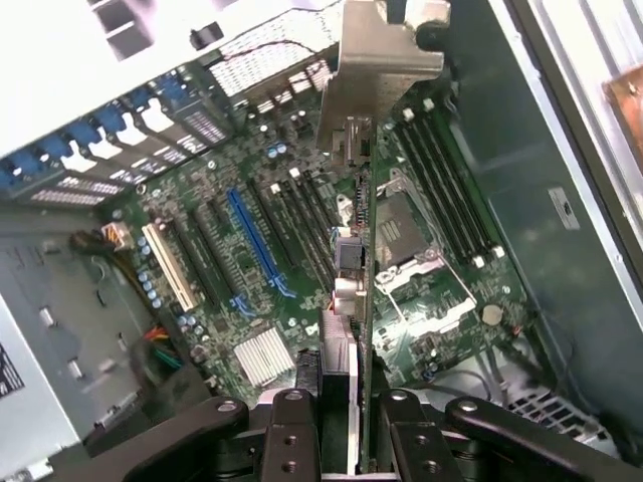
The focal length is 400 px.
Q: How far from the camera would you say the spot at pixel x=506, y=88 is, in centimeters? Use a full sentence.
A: In this image, the depth of the spot at pixel x=506, y=88 is roughly 24.5 centimeters.
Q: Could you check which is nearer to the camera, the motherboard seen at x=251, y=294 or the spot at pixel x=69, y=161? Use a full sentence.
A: Weighing the motherboard seen at x=251, y=294 against the spot at pixel x=69, y=161 for camera distance, the nearer is the spot at pixel x=69, y=161.
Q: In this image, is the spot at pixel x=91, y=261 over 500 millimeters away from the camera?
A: Nope.
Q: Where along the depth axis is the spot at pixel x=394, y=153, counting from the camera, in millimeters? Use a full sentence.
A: The spot at pixel x=394, y=153 has a depth from the camera of 367 millimeters.
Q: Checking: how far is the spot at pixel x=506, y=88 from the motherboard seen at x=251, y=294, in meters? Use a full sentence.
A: The vector from the spot at pixel x=506, y=88 to the motherboard seen at x=251, y=294 has a length of 0.264 meters.
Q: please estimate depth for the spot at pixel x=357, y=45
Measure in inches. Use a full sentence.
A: Along the camera's viewing axis, the spot at pixel x=357, y=45 is 3.6 inches out.
